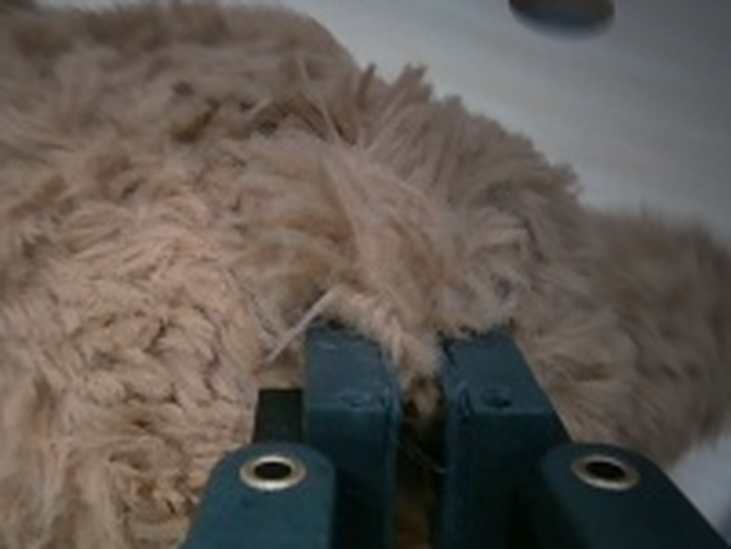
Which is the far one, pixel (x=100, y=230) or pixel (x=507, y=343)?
Of the pair pixel (x=100, y=230) and pixel (x=507, y=343), the one farther out is pixel (x=100, y=230).

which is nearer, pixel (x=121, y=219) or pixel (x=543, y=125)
Comparing pixel (x=121, y=219) and pixel (x=543, y=125), the smaller distance from the camera belongs to pixel (x=121, y=219).

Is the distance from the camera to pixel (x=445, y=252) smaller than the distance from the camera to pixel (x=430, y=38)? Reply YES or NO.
YES

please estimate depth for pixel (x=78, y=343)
Along the camera's viewing axis, pixel (x=78, y=343) is 4.1 inches out.

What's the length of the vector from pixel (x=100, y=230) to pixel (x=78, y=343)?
The Euclidean distance from pixel (x=100, y=230) to pixel (x=78, y=343) measures 0.8 inches.

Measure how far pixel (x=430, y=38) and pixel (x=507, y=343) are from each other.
Pixel (x=430, y=38) and pixel (x=507, y=343) are 11.2 inches apart.

